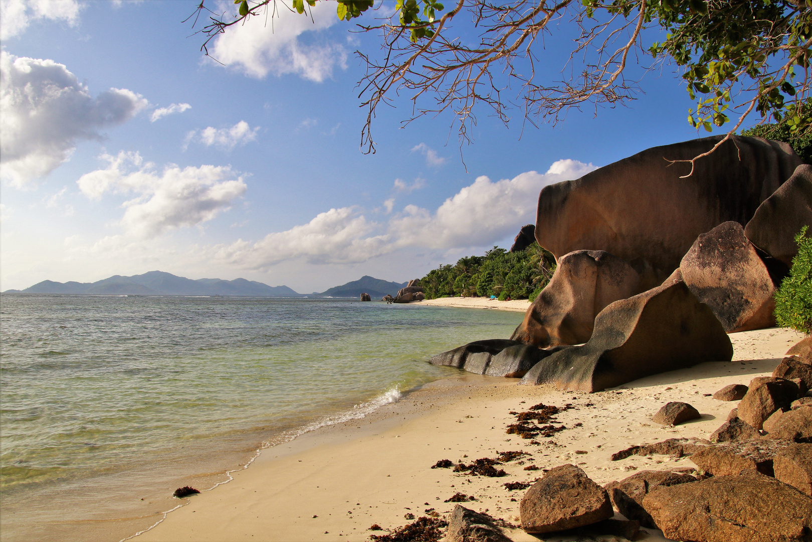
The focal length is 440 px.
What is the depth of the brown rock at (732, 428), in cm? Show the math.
Opposite edges: (709, 439), (760, 432)
Real size: about 38.7 cm
Size in pixels = sqrt((760 - 709)^2 + (439 - 432)^2) = 51 px
Distance from the camera = focal length * real size / size in pixels = 440 * 38.7 / 51 = 333.9 cm
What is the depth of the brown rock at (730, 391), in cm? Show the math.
Opposite edges: (712, 394), (747, 390)
Real size: about 39.6 cm
Size in pixels = sqrt((747 - 712)^2 + (394 - 390)^2) = 35 px
Distance from the camera = focal length * real size / size in pixels = 440 * 39.6 / 35 = 497.8 cm
